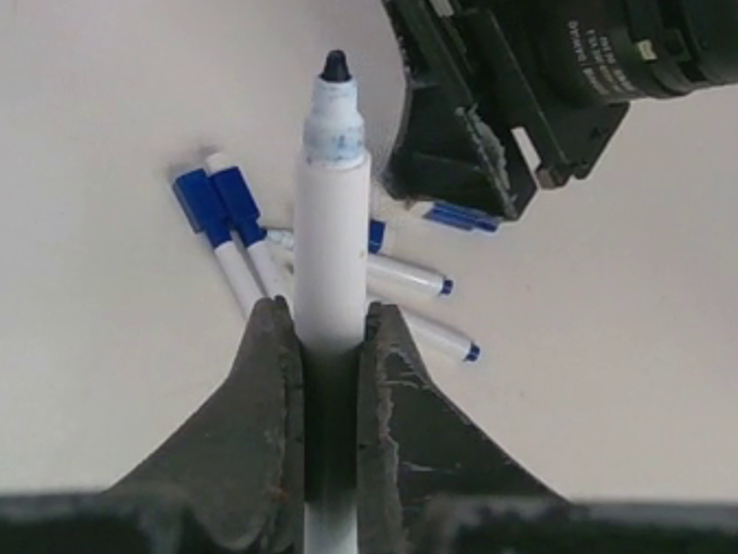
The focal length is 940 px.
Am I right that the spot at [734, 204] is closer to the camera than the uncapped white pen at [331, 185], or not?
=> no
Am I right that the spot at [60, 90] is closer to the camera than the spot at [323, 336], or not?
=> no
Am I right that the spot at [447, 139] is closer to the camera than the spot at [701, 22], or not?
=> no
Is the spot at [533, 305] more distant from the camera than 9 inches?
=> yes
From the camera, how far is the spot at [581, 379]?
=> Close to 16.7 inches.
